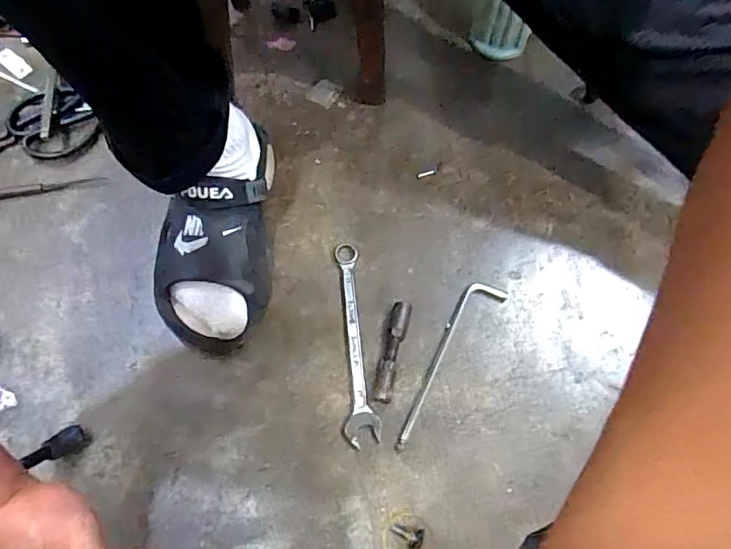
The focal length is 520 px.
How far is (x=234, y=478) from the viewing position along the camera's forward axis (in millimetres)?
480

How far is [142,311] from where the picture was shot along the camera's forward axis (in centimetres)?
55.4

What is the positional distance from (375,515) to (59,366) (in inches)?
13.84

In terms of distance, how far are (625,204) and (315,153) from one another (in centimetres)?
38.1

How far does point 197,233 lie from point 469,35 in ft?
1.576

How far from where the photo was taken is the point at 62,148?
0.647 meters

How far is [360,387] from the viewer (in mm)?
509

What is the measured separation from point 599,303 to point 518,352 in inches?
4.29

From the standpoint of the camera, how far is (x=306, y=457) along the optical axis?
488 mm

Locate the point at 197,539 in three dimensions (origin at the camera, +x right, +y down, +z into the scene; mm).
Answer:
(-148, 233, 457)

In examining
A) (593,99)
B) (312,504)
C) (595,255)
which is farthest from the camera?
(593,99)

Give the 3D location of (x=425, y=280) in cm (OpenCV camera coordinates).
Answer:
(6.6, 0.6, 57.2)

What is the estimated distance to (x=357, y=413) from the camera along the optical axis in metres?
0.499

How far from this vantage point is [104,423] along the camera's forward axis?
0.501 meters

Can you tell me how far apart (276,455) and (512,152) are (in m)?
0.451

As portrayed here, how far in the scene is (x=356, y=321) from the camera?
1.768 ft

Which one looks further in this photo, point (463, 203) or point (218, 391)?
point (463, 203)

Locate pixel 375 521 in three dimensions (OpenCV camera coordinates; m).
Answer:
(0.009, 0.220, 0.461)

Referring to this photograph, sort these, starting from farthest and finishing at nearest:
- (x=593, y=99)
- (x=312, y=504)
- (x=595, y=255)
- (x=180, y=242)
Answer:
(x=593, y=99) → (x=595, y=255) → (x=180, y=242) → (x=312, y=504)

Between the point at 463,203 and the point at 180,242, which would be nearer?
the point at 180,242

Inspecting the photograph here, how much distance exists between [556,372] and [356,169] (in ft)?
1.056

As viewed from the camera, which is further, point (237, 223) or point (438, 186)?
point (438, 186)

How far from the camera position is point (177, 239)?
1.704 feet
